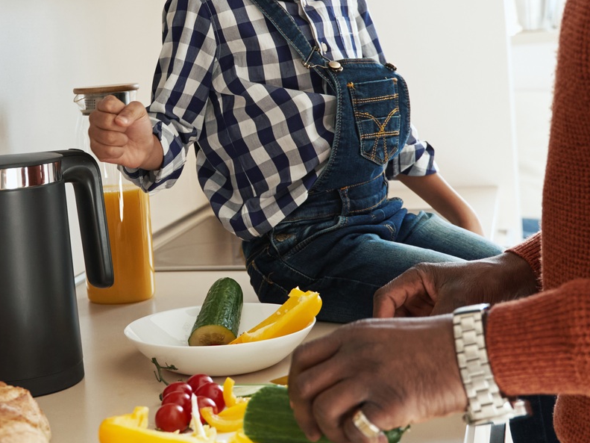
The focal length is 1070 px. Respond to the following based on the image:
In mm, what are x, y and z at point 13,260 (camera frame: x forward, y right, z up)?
(995, -264, -38)

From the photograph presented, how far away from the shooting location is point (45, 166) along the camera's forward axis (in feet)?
3.32

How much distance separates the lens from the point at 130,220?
56.0 inches

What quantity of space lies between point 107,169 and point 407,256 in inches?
17.1

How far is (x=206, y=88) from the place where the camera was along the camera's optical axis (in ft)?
4.58

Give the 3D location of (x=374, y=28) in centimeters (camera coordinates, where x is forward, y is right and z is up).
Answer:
(166, 12, 29)

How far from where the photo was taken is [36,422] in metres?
0.83

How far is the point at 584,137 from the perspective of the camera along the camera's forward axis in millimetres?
780

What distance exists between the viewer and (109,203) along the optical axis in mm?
1424

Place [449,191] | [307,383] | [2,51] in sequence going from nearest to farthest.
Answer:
[307,383] → [2,51] → [449,191]

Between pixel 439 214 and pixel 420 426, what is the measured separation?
0.82 meters

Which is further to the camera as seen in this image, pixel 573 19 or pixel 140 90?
pixel 140 90

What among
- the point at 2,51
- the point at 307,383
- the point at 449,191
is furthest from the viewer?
the point at 449,191

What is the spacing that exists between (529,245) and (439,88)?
1318mm

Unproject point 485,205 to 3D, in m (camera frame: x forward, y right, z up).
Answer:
(2.13, 0.36, 0.03)

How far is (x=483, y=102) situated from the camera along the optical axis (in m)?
2.36

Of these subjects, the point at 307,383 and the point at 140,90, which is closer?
the point at 307,383

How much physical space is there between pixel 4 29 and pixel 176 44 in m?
0.23

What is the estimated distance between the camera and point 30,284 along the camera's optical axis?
1007mm

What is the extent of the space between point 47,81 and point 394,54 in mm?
1059

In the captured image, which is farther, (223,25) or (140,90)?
(140,90)

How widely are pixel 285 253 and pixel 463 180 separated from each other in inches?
42.9

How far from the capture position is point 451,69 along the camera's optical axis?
236cm
